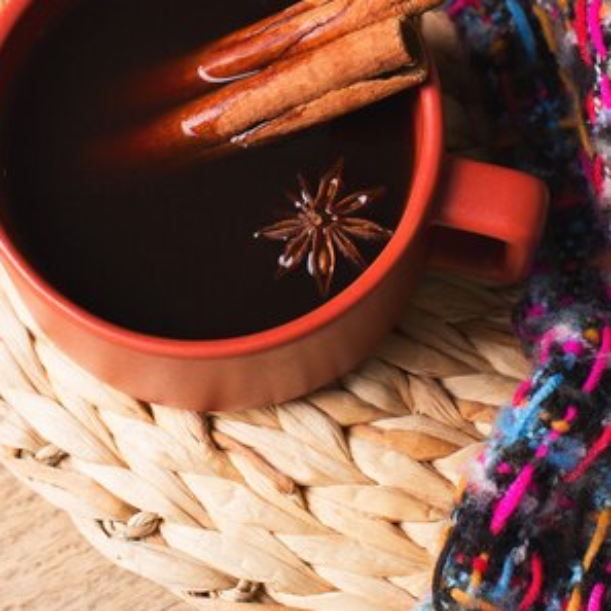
> How wide is the star anise at <324, 227> from the gripper's point of view? Round it.
2 centimeters.
> How far do you reckon the rim of mug at <210, 344> is from the mug handle at <486, 221>?
Options: 10 centimeters | 6 centimeters | 3 centimeters | 2 centimeters
6 centimeters
> How much is the width of the mug handle at <486, 221>?
Options: 2 centimeters | 1 centimeter | 4 centimeters
2 centimeters
